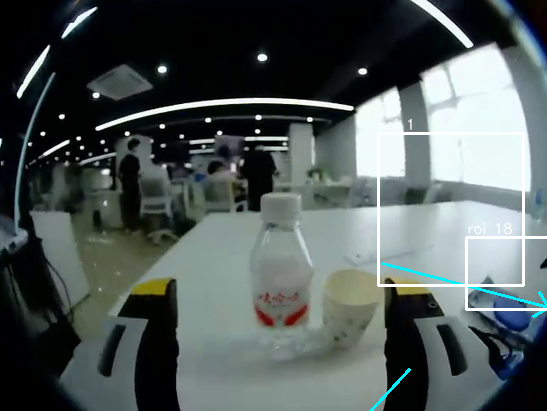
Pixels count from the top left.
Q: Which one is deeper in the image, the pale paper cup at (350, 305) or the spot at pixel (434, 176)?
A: The spot at pixel (434, 176).
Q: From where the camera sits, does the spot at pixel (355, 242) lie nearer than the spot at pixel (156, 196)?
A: Yes.
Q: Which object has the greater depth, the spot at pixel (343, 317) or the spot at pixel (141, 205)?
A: The spot at pixel (141, 205).
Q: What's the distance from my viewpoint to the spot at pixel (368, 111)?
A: 12 feet.
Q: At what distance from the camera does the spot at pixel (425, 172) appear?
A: 7 feet.
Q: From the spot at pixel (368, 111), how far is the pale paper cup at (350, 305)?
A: 15 feet.
